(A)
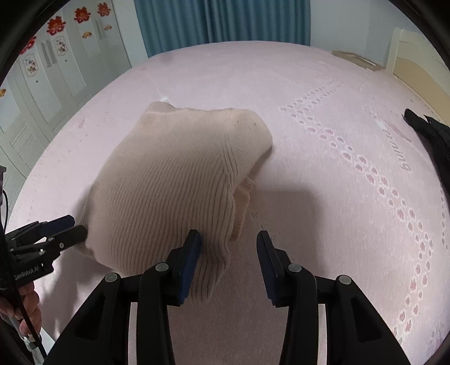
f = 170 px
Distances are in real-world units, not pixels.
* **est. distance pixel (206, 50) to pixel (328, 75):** 72.2 cm.
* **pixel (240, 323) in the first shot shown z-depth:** 11.9 cm.
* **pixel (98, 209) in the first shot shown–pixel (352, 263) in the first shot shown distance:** 27.0 cm.
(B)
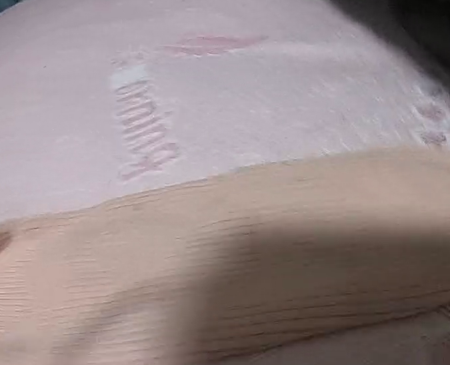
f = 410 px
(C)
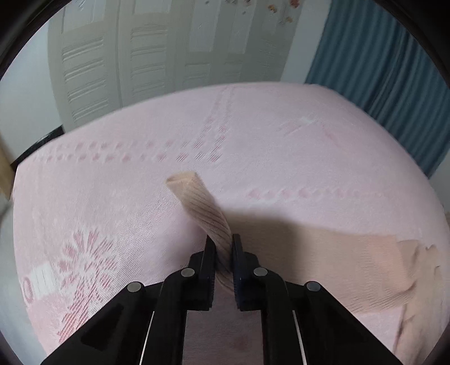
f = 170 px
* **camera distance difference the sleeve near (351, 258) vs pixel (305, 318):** 8.2 cm.
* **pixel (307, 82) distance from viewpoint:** 153.3 cm.
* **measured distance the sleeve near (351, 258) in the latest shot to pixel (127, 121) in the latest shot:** 32.9 cm.
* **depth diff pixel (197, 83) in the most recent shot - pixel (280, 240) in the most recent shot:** 97.7 cm.
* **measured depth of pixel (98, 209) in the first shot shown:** 14.5 cm.
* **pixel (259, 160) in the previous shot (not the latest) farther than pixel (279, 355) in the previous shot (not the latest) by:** 7.3 cm.
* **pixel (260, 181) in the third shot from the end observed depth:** 20.5 cm.
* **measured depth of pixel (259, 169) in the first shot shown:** 21.4 cm.
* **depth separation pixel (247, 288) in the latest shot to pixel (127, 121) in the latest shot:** 14.8 cm.
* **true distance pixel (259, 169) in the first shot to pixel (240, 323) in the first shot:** 17.4 cm.
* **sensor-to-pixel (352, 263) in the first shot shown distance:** 13.4 cm.
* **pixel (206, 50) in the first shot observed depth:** 76.9 cm.
